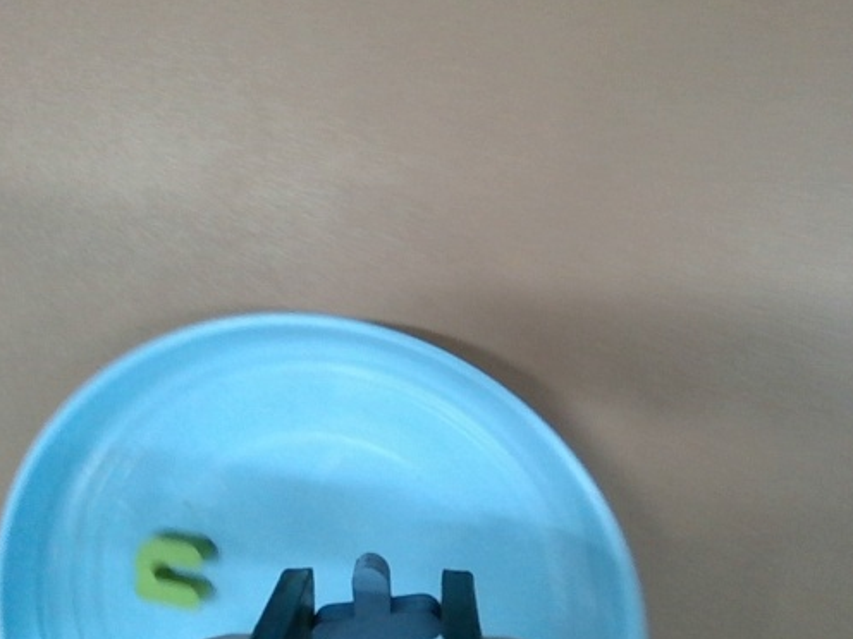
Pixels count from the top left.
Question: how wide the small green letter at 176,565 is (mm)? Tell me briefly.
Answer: The breadth of the small green letter at 176,565 is about 21 millimetres.

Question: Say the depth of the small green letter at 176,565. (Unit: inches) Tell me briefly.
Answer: The small green letter at 176,565 appears at a camera distance of 9 inches.

